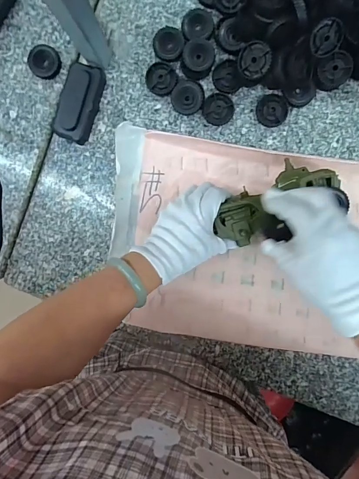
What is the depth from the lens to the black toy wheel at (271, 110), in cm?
46.7
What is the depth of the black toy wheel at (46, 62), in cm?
46.3
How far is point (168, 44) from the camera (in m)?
0.453
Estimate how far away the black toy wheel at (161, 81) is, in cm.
46.6
